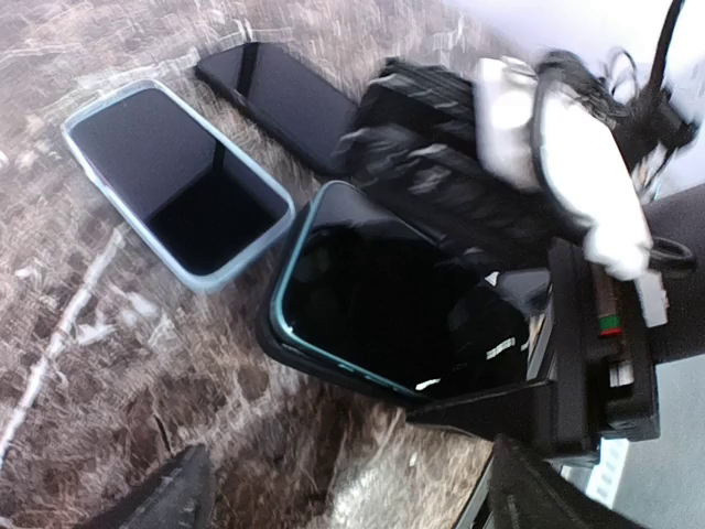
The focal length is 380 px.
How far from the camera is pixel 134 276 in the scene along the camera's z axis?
0.556 ft

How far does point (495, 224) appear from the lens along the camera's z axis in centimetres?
7.3

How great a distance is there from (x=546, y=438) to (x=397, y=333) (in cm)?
7.0

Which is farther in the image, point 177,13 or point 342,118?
point 177,13

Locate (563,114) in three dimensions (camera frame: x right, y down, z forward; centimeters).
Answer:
(4.6, -3.2, 6.6)

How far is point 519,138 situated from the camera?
0.06 m

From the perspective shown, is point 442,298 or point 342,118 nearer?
point 442,298

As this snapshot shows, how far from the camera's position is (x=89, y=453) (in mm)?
127

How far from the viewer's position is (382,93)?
0.07 metres

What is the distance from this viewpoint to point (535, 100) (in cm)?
6.5

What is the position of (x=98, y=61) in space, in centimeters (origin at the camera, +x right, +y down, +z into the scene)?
(-19.3, -16.2, 22.5)

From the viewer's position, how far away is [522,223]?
71mm

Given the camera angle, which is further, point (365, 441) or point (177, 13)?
point (177, 13)

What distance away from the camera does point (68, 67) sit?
21.4cm

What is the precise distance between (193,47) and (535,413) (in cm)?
32.8

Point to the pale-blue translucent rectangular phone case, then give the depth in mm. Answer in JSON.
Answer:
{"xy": [176, 182], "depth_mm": 186}

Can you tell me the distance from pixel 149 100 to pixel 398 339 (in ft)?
0.68

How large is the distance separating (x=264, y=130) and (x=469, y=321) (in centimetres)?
17.3
